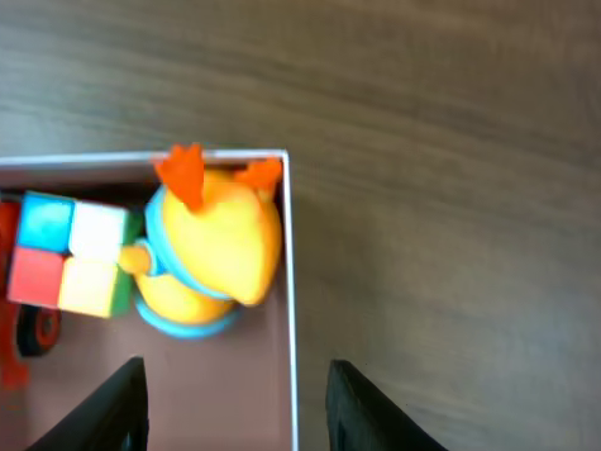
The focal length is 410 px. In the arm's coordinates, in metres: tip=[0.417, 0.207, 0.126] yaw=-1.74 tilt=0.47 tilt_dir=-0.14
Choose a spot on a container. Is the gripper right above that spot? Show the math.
Container: pixel (223, 381)
Going straight down, the gripper lands at: (245, 299)
Offset right in the picture ≈ -0.012 m
Offset up in the picture ≈ -0.047 m
Picture right, in the arm's axes = (cos(yaw), sin(yaw)) = (cos(-1.74), sin(-1.74)) = (-0.168, -0.986)
Picture up, in the arm's axes = (-sin(yaw), cos(yaw)) = (0.986, -0.168)
Move = offset right × picture right + offset up × picture up = -0.012 × (-0.168, -0.986) + (-0.047) × (0.986, -0.168) = (-0.044, 0.020) m
New position = tip + move = (0.417, 0.207) + (-0.044, 0.020) = (0.373, 0.227) m
Distance to move = √((-0.044)² + 0.020²) = 0.048 m
Lined up (within 0.02 m)? 0.048 ≥ 0.02, so no
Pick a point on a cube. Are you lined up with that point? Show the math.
Cube: pixel (37, 267)
Going straight down, the gripper lands at: (245, 299)
Offset right in the picture ≈ -0.093 m
Offset up in the picture ≈ 0.020 m
Picture right, in the arm's axes = (cos(yaw), sin(yaw)) = (cos(-1.74), sin(-1.74)) = (-0.168, -0.986)
Picture up, in the arm's axes = (-sin(yaw), cos(yaw)) = (0.986, -0.168)
Move = offset right × picture right + offset up × picture up = -0.093 × (-0.168, -0.986) + 0.020 × (0.986, -0.168) = (0.035, 0.088) m
New position = tip + move = (0.417, 0.207) + (0.035, 0.088) = (0.452, 0.295) m
Distance to move = √(0.035² + 0.088²) = 0.095 m
Lined up (within 0.02 m)? 0.095 ≥ 0.02, so no
